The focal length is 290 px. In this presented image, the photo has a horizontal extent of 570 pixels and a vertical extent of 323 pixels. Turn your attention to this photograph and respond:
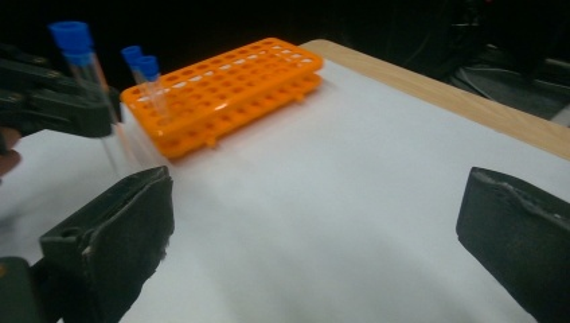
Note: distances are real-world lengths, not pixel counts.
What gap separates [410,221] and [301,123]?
0.581 ft

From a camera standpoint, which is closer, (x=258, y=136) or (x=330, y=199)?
(x=330, y=199)

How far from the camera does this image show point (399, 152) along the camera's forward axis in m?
0.32

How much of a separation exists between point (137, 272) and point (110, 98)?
0.502ft

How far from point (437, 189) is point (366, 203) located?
0.235 ft

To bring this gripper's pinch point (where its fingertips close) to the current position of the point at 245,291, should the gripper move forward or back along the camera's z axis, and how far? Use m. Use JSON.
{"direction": "forward", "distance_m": 0.108}

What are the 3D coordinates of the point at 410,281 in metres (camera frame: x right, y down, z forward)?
(0.094, 0.090, 0.217)

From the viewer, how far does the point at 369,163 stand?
1.018 feet

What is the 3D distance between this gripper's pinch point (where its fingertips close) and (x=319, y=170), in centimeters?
19.7

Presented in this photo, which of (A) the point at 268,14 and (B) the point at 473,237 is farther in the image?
(A) the point at 268,14

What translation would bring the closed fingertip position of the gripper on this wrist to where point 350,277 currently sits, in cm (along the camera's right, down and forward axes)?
(4.1, 8.3, 11.0)

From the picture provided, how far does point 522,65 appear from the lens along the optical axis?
1.40 meters

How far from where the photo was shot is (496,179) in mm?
75

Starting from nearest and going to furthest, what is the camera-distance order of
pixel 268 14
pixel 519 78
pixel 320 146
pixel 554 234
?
pixel 554 234, pixel 320 146, pixel 268 14, pixel 519 78

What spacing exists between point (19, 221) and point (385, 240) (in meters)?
0.35

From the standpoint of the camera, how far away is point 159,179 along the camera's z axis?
79 millimetres

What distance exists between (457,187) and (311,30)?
1383mm

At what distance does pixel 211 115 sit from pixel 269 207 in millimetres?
122

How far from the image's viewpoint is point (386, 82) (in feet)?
1.53

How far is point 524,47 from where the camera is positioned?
1.39m

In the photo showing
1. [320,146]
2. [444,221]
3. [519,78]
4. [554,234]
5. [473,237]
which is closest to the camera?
[554,234]

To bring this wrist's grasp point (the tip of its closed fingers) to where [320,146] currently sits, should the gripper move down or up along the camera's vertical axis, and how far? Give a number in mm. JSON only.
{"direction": "up", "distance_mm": 24}

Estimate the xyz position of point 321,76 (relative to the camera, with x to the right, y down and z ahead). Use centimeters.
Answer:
(5.9, -13.3, 45.7)

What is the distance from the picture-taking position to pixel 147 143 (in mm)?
362

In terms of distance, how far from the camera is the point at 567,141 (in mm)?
340

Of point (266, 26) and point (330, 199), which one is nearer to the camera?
point (330, 199)

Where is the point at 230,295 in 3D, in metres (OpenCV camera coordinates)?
(-0.040, 0.101, 0.219)
